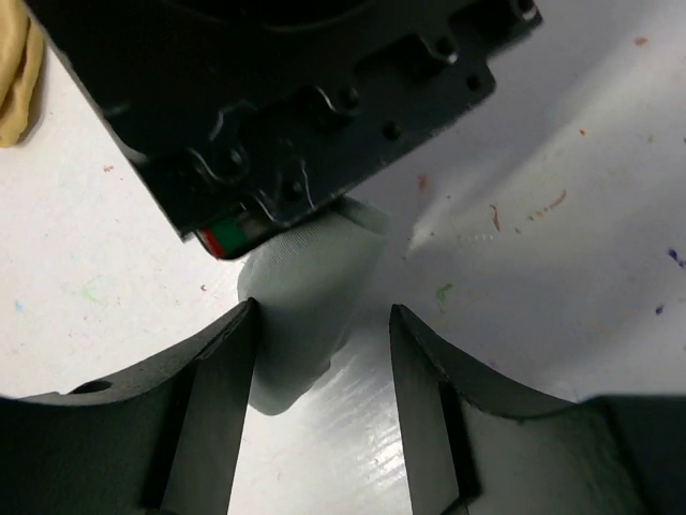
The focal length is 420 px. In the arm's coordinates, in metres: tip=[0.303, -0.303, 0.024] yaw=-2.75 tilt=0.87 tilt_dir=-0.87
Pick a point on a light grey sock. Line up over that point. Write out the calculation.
Light grey sock: at (308, 276)
Where the gripper would land: (324, 310)
Error right in the picture ~ 0.004 m
Error up in the picture ~ 0.015 m
Picture right, in the arm's axes = (cos(yaw), sin(yaw)) = (cos(-2.75), sin(-2.75)) = (-0.924, -0.382)
Picture up, in the arm's axes = (-sin(yaw), cos(yaw)) = (0.382, -0.924)
Move = error right * picture right + error up * picture up = 0.004 * (-0.924, -0.382) + 0.015 * (0.382, -0.924) = (0.002, -0.015) m
Target = tip + move = (0.303, -0.303) + (0.002, -0.015) = (0.305, -0.318) m
Distance to move = sqrt(0.002**2 + (-0.015)**2) = 0.015 m
Lined up to begin with (within 0.02 m)? 0.015 < 0.02, so yes
